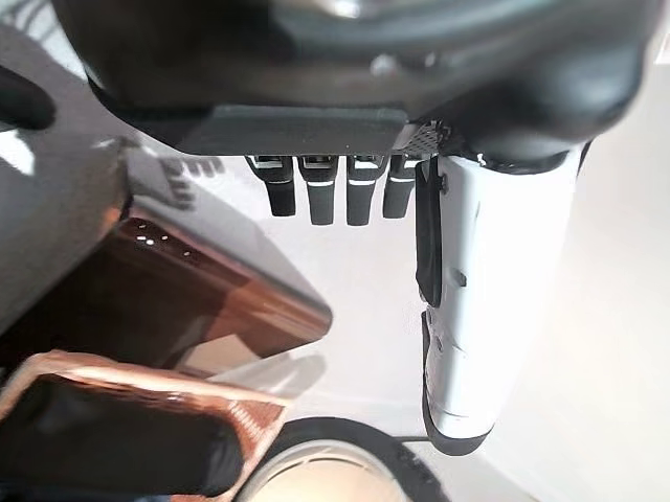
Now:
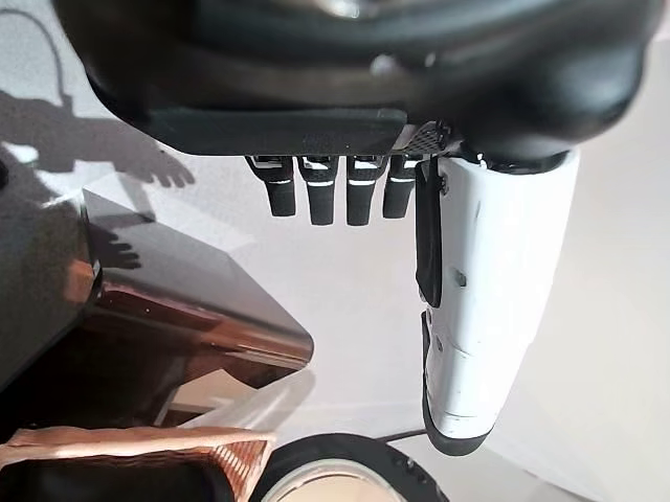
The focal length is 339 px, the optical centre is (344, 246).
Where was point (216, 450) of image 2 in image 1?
[232, 407]
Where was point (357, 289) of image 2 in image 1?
[377, 279]
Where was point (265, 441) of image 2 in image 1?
[282, 407]
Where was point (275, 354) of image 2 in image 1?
[296, 320]
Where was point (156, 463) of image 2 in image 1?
[176, 410]
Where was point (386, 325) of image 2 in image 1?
[401, 322]
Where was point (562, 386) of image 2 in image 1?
[577, 406]
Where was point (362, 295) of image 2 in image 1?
[381, 287]
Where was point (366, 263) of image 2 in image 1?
[389, 254]
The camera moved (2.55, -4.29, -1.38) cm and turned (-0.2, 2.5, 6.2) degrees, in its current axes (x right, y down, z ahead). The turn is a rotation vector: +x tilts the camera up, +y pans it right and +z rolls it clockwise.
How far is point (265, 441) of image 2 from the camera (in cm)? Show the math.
In image 1: (282, 407)
Lens distortion: small
Corrected for the turn = (282, 407) rotated by (0.2, -2.5, -6.2) degrees = (285, 413)
Parallax in y = 413 − 441 = -28 px
Pixels from centre = 413 − 246 = 167 px
Depth = (focal length × move down − pixels from centre × move ahead) ÷ parallax = (339 × (-4.29) − 167 × (-1.38)) ÷ (-28) = (-1454.31 − (-230.46)) ÷ (-28) = -1223.85 ÷ (-28) = 43.7 cm
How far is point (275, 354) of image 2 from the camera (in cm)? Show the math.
In image 1: (296, 320)
Lens distortion: small
Corrected for the turn = (296, 320) rotated by (0.2, -2.5, -6.2) degrees = (289, 325)
Parallax in y = 325 − 354 = -29 px
Pixels from centre = 325 − 246 = 79 px
Depth = (focal length × move down − pixels from centre × move ahead) ÷ parallax = (339 × (-4.29) − 79 × (-1.38)) ÷ (-29) = (-1454.31 − (-109.02)) ÷ (-29) = -1345.29 ÷ (-29) = 46.4 cm
